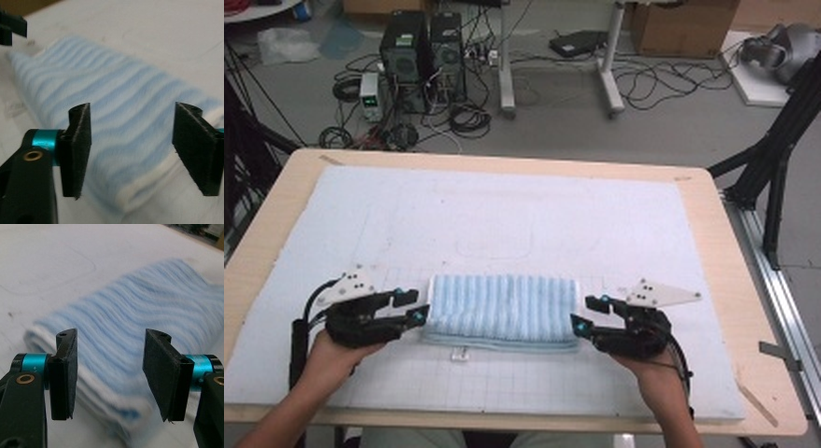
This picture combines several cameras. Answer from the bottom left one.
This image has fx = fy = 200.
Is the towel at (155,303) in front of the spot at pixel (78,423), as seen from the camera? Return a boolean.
False
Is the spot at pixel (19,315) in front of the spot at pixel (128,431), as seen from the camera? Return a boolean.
False
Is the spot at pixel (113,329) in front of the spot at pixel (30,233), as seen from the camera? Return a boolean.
True
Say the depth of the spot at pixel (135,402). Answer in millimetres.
143
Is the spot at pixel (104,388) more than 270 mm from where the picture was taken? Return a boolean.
False
